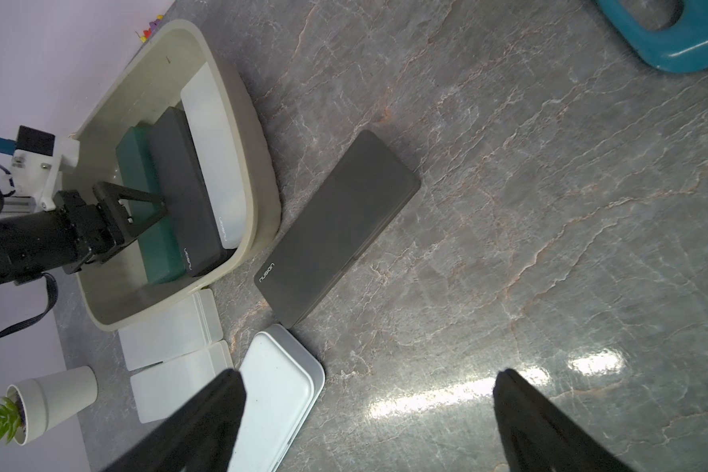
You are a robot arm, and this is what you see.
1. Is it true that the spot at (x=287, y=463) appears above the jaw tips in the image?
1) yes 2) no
2) no
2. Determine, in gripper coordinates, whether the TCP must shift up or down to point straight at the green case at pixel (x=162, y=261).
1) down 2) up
1) down
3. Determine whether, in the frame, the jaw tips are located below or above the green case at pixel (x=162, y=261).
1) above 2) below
2) below
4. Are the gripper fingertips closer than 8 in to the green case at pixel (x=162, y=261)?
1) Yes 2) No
2) No
